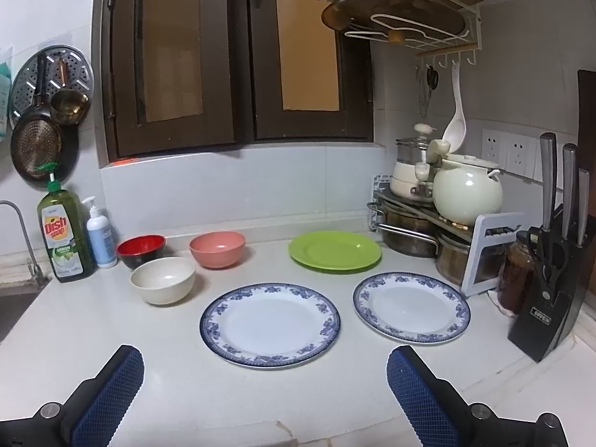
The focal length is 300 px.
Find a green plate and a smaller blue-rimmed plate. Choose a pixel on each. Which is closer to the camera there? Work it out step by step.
Green plate: pixel (335, 250), depth ≈ 71.6 cm
Smaller blue-rimmed plate: pixel (412, 307), depth ≈ 48.2 cm
Compare the depths: 48.2 < 71.6
Closer to the camera: smaller blue-rimmed plate
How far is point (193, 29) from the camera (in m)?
0.58
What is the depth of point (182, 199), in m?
0.73
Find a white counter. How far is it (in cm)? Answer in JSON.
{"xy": [184, 390], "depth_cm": 34.8}
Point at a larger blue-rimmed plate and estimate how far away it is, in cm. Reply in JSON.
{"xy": [270, 325], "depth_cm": 46.8}
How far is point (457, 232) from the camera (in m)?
0.48
